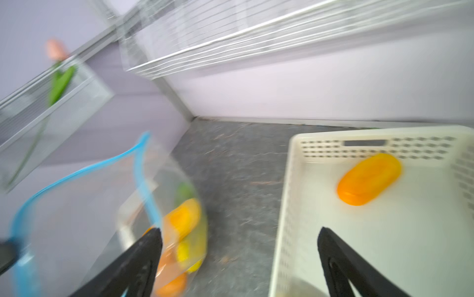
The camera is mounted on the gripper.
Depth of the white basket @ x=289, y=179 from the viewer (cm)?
31.3 centimetres
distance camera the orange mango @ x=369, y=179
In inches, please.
10.9 inches
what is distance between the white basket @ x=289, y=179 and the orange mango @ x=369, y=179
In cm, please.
12.8 centimetres
